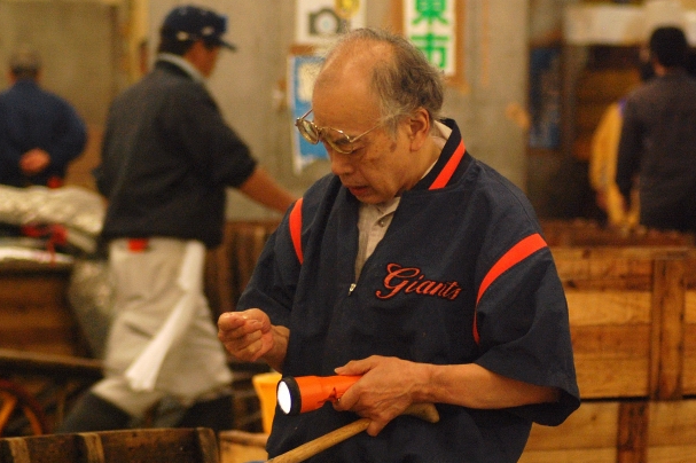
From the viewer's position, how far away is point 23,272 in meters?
6.34

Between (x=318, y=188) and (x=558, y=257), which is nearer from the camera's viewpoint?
(x=318, y=188)

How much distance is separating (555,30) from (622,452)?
25.5 feet

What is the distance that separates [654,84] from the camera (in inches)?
299

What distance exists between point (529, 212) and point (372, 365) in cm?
49

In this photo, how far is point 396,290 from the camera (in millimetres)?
2412

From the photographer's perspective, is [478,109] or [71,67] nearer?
[478,109]

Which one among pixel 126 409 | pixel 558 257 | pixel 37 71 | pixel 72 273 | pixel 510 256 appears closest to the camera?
pixel 510 256

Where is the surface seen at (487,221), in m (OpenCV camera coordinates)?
(0.30, -0.02, 2.44)

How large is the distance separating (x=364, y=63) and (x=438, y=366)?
2.10ft

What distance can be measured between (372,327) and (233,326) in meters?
0.30

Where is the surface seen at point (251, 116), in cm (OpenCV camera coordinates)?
(-75, -89, 896)

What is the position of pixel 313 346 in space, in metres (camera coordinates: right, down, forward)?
(-0.08, 0.25, 2.54)

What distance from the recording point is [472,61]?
9392 mm

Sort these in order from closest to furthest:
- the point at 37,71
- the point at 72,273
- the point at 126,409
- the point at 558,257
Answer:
the point at 558,257 < the point at 126,409 < the point at 72,273 < the point at 37,71

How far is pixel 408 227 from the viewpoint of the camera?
2.45 metres

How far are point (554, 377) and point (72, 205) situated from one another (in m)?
4.92

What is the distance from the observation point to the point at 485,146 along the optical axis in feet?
31.3

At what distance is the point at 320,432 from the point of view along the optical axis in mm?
2466

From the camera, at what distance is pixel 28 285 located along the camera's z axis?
6365 millimetres

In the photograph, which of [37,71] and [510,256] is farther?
[37,71]

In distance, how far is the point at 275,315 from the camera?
8.75ft

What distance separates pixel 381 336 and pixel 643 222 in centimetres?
573
